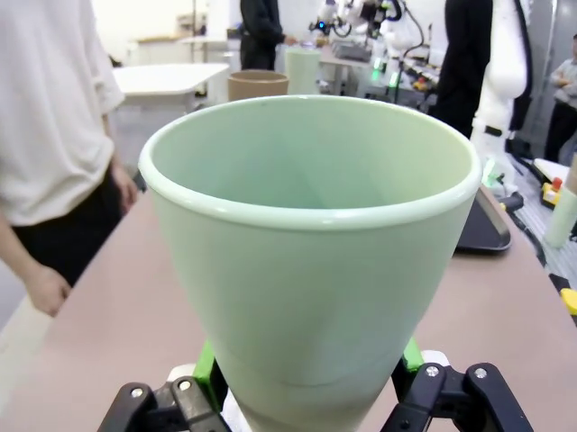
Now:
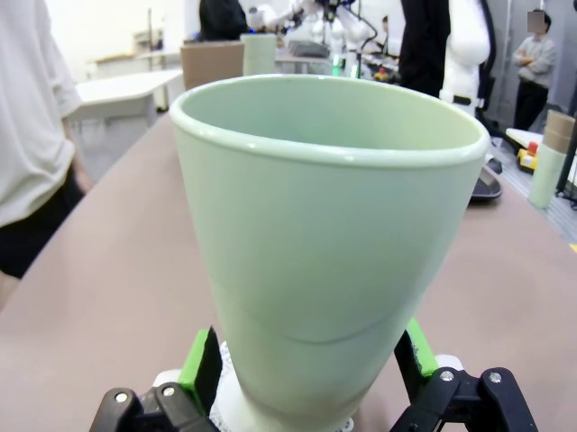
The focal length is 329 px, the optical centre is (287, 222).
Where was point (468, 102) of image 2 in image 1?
[499, 133]
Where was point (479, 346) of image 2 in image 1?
hidden
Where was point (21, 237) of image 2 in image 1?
[58, 231]
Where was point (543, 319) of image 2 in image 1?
[516, 379]
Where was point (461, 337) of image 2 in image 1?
hidden
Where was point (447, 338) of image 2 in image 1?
hidden
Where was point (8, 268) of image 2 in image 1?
[44, 259]
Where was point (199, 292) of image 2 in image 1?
hidden
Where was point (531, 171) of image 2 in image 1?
[552, 206]
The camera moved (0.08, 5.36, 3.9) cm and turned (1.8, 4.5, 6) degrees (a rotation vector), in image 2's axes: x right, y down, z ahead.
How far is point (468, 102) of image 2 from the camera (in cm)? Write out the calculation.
Same point in image 1: (499, 133)
Lens distortion: too large to triangulate
Depth ≈ 78.9 cm
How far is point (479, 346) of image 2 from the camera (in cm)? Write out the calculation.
Same point in image 1: hidden, so can't triangulate
Depth ≈ 19.5 cm
